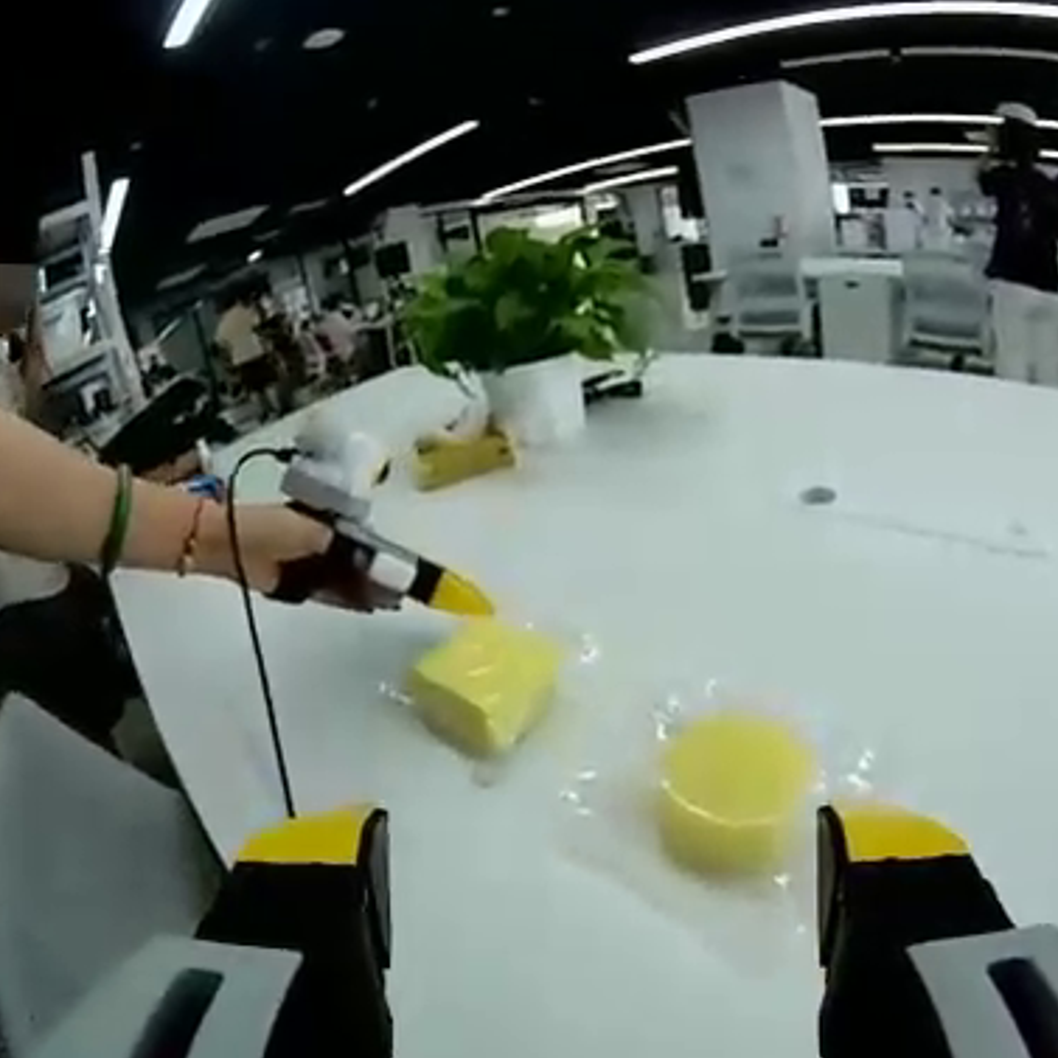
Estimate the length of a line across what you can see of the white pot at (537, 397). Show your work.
Physical size ≈ 13.8 cm
Edge pixels: (493, 415), (583, 394)
Size in the image = √((583 - 493)² + (415 - 394)²) = 92 px
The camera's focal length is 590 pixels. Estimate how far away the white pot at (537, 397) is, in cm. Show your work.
Depth = focal length · physical size / size in the image = 590 · 13.8 / 92 = 88.5 cm
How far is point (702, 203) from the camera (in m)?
4.82
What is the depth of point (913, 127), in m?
4.29
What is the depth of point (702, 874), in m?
0.26
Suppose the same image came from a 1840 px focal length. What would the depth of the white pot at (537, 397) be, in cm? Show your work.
Depth = focal length · physical size / size in the image = 1840 · 13.8 / 92 = 276.0 cm
